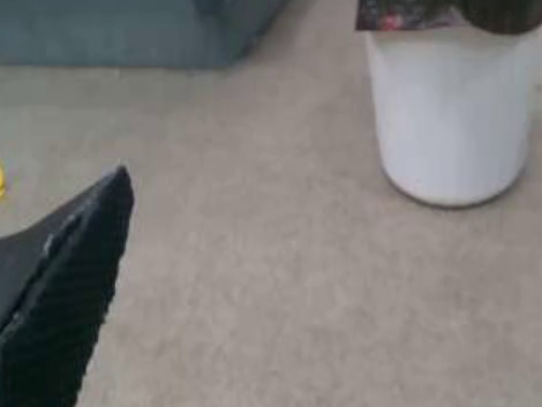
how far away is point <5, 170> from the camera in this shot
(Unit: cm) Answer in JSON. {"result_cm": 97.1}
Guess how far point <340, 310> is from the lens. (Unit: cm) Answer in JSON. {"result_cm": 59.8}
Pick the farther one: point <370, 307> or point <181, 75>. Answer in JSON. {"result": "point <181, 75>"}
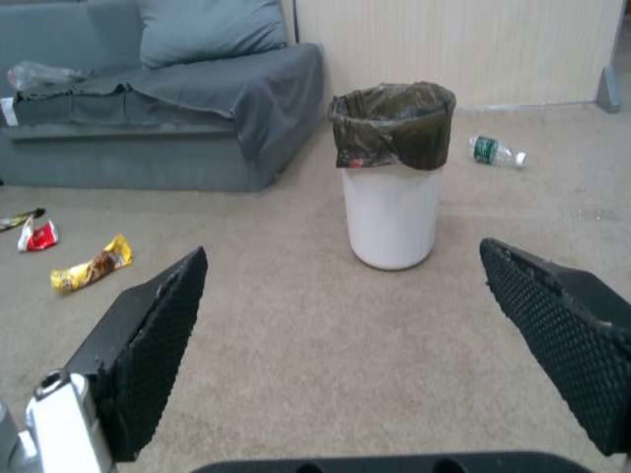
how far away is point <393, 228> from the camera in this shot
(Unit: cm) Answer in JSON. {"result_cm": 67.0}
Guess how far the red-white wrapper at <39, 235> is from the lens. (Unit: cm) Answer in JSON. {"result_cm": 101.9}
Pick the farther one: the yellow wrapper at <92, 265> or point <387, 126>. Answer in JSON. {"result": "yellow wrapper at <92, 265>"}
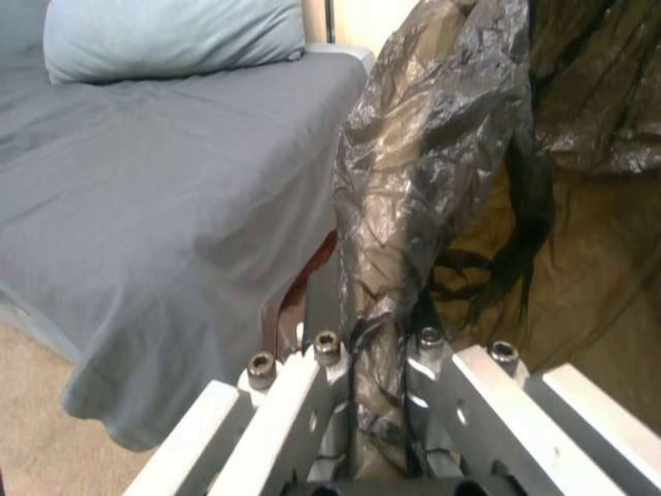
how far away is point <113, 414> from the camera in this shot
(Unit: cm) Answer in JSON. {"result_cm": 33.4}
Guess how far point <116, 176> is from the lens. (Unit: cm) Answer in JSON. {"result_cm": 46.8}
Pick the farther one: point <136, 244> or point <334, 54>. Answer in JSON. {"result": "point <334, 54>"}
